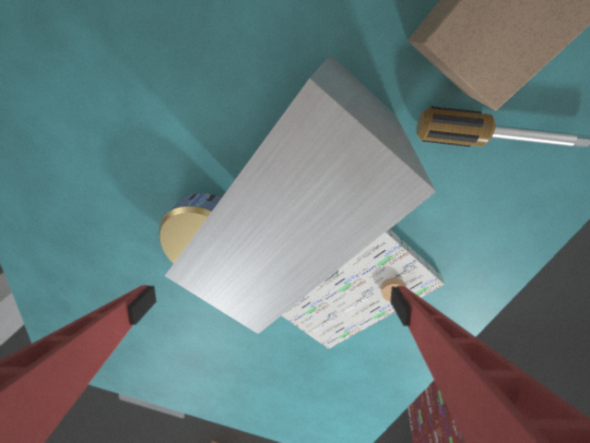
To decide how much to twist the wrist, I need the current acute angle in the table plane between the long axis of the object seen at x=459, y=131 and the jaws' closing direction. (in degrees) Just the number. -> 4
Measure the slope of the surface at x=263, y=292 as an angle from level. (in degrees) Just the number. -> 0
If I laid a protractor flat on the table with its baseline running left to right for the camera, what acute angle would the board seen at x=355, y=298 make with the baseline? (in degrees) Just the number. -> 50
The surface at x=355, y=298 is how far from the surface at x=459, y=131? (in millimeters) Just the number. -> 186
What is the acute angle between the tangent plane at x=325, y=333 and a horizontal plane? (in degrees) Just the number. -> 0
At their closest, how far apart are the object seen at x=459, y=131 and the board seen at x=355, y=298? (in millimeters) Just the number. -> 79
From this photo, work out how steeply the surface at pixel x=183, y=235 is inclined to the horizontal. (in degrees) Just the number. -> 0
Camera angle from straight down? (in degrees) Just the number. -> 33
